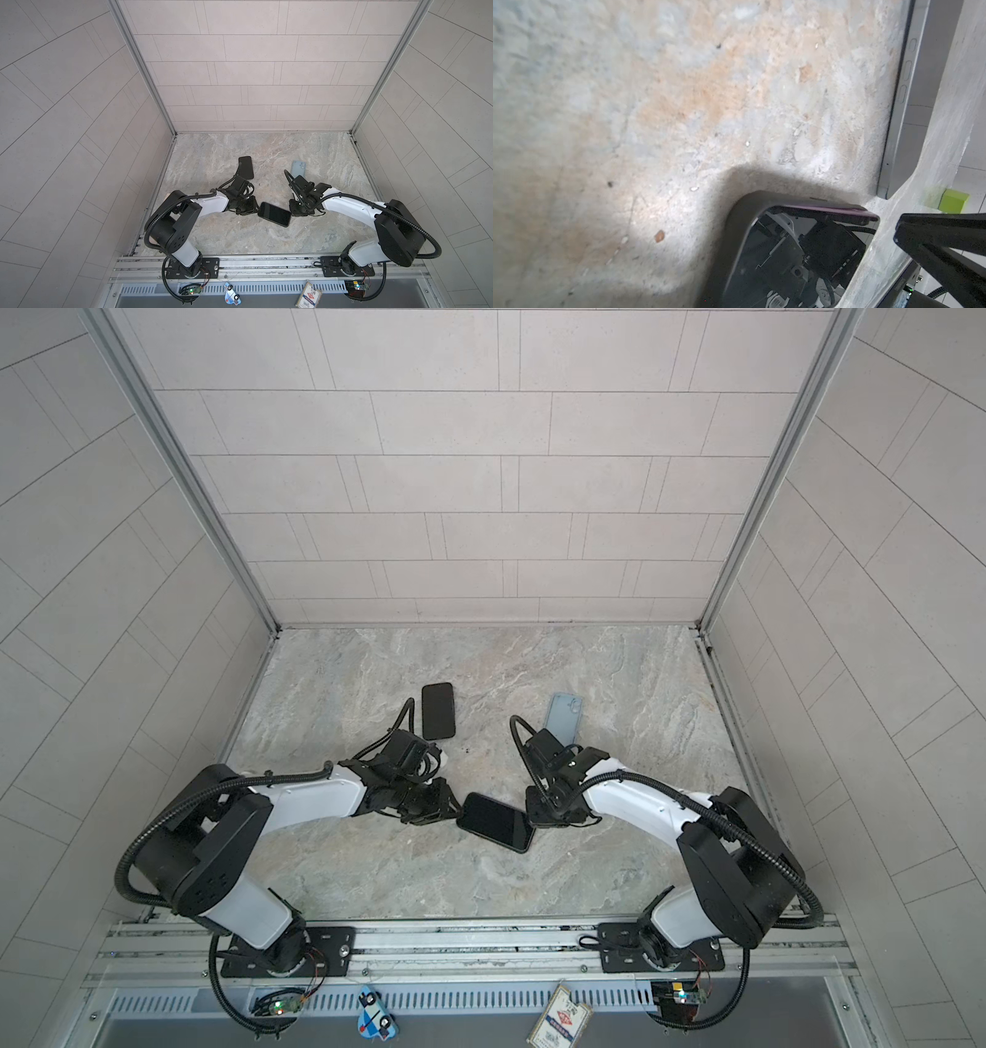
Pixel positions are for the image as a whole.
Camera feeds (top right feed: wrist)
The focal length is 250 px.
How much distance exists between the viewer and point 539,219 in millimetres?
53

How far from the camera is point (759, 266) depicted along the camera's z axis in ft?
0.339

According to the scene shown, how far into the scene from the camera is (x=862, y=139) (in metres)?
0.180

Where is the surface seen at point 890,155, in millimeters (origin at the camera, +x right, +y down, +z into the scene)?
(114, 3, 212)

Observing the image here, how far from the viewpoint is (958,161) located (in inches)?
19.91

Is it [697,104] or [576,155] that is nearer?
[576,155]

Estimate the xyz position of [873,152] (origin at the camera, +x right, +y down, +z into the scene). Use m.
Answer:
(0.096, 0.001, 0.200)

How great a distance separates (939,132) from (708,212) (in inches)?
13.77

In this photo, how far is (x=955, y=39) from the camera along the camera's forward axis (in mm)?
276

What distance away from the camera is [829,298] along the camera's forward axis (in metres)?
0.168

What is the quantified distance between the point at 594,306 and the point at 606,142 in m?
0.047

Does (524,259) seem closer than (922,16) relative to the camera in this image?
Yes

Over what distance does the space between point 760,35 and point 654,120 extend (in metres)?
0.049

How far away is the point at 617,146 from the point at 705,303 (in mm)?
66

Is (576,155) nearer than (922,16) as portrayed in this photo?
Yes

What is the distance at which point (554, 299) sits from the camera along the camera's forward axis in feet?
0.192

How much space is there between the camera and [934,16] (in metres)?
0.185

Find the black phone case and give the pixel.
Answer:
(734, 237)
